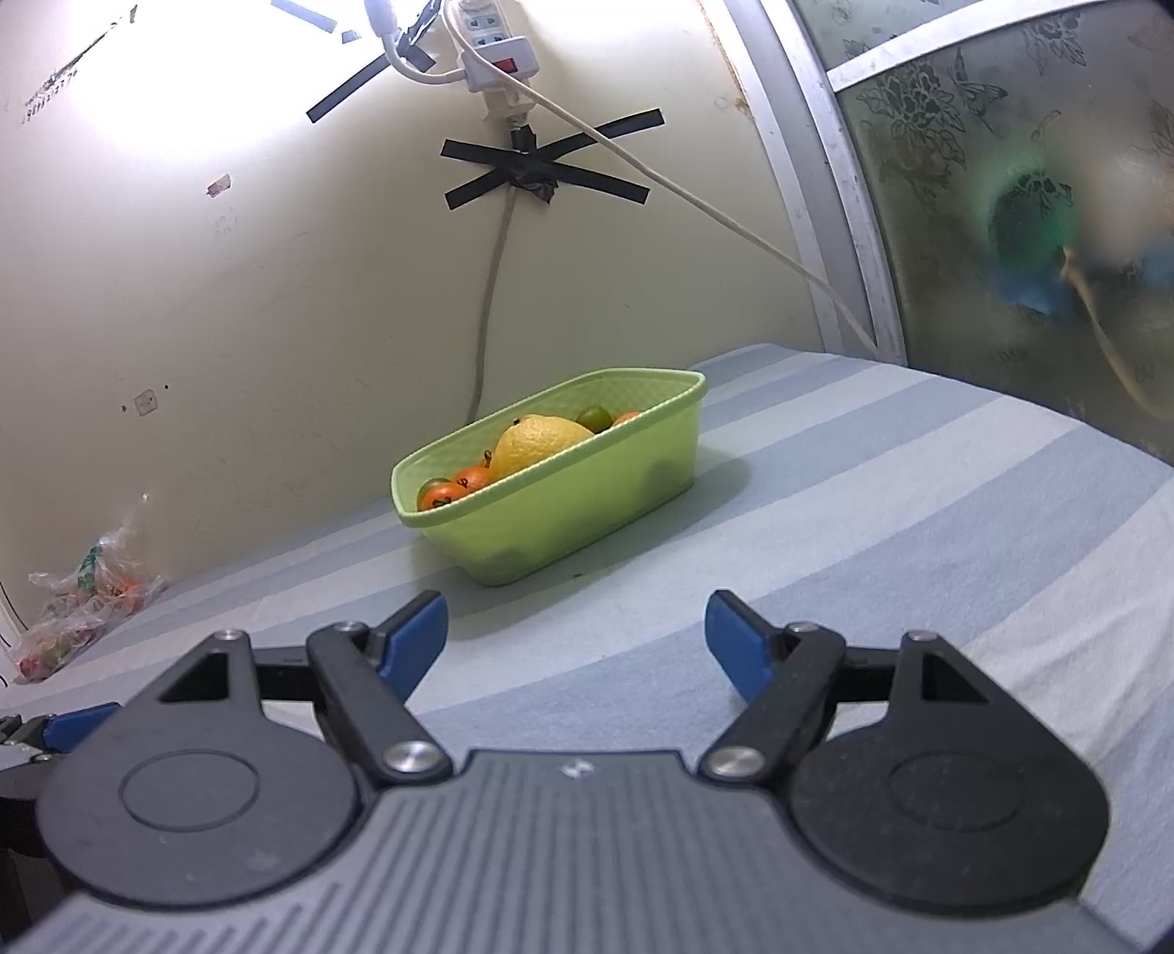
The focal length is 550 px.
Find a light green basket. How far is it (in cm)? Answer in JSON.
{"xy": [579, 505], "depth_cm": 25.0}
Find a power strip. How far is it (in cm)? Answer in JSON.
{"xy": [491, 44], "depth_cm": 36.8}
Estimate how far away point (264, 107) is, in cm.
40.8
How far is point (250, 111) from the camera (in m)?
0.406
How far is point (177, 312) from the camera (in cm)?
45.8
